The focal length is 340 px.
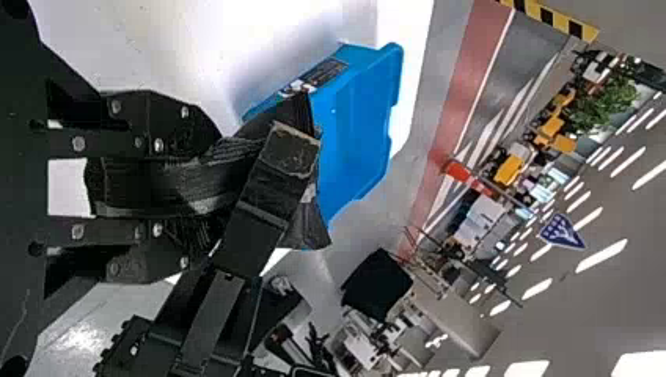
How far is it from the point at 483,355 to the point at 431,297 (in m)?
1.159

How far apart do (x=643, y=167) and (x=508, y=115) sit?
2.324 metres

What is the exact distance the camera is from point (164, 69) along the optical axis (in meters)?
0.301

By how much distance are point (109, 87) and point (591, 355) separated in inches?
189.15

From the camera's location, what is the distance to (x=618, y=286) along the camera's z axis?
13.131 ft

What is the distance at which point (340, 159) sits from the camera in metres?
0.636

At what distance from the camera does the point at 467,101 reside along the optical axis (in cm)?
358.9

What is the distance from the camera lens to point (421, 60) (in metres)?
0.639

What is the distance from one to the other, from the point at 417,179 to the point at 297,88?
370.9 cm

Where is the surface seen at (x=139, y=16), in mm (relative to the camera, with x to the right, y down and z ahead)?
(-151, -133, 262)

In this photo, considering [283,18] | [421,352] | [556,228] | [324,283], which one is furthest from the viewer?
[421,352]

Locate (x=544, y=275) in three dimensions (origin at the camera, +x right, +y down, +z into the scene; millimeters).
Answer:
(3325, 1397, 5317)

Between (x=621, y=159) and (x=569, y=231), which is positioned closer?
(x=569, y=231)

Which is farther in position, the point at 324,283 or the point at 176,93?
the point at 324,283

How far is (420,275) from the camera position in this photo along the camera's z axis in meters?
6.109

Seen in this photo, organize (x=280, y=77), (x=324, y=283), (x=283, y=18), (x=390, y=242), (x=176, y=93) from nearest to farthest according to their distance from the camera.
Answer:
(x=176, y=93) → (x=283, y=18) → (x=280, y=77) → (x=324, y=283) → (x=390, y=242)

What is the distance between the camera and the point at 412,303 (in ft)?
19.368

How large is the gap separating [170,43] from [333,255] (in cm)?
324.6

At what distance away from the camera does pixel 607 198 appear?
5654mm

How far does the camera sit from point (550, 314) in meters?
4.532

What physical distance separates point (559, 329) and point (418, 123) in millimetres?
3370

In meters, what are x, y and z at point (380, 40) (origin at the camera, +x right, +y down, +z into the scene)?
(0.071, -0.222, 0.510)
